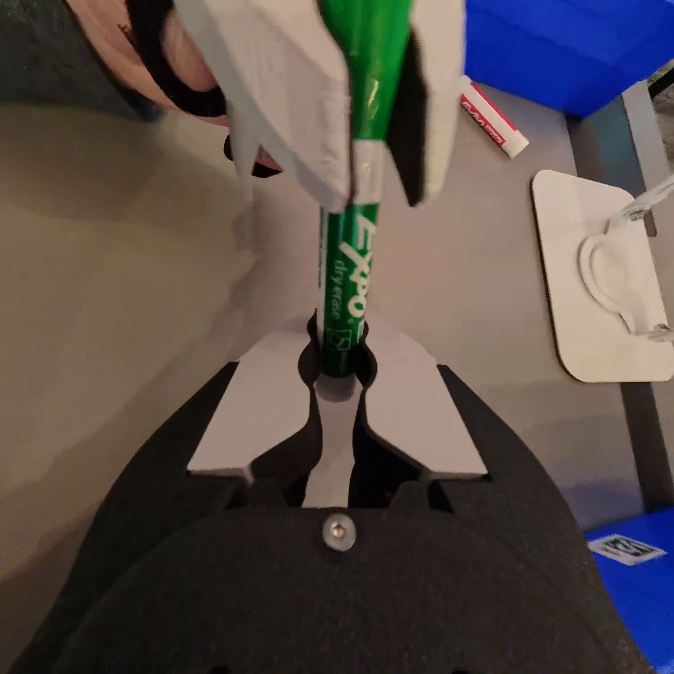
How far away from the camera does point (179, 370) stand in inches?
6.98

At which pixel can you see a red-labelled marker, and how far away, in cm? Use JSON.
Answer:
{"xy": [488, 116], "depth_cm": 28.5}

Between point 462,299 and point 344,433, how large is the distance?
0.511 feet

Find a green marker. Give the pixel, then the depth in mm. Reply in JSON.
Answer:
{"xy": [344, 277], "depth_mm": 83}

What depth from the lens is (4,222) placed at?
0.164 metres

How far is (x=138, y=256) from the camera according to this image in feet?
0.596

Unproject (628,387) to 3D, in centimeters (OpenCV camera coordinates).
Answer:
(30.5, 5.3, 29.5)

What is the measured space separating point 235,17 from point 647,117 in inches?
25.42

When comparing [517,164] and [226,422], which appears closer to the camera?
[226,422]

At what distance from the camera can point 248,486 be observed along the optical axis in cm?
6.2

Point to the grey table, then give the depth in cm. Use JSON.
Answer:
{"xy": [127, 291], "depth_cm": 17.6}

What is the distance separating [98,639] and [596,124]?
586 millimetres

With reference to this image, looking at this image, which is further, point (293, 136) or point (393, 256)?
point (393, 256)

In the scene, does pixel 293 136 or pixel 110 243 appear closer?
pixel 293 136

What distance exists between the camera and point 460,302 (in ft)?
0.825

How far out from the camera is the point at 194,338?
0.183 meters

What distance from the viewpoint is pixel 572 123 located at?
0.351 metres

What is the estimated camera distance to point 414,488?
0.193ft

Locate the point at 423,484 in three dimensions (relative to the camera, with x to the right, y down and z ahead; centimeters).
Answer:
(1.9, 3.3, 6.2)

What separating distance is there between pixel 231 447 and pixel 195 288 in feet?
0.500
